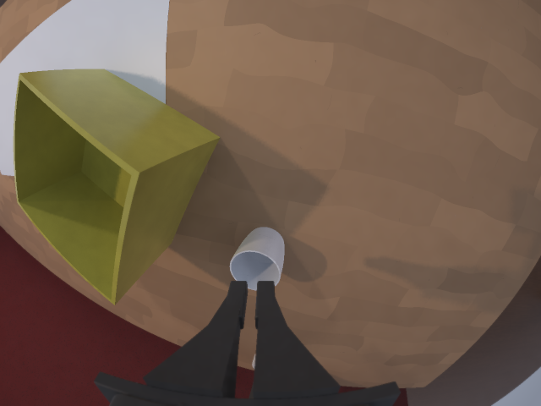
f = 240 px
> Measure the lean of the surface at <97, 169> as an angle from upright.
90°
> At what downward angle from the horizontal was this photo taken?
64°
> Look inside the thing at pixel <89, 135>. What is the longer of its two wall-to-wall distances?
6.7 inches
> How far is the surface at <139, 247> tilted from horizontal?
90°
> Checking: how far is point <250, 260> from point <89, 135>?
7.6 inches
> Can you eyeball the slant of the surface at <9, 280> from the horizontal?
90°
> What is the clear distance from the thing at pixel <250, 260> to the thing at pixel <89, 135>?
2.8 inches
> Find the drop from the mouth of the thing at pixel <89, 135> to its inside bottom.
4.4 inches
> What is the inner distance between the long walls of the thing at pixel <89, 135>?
5.6 inches
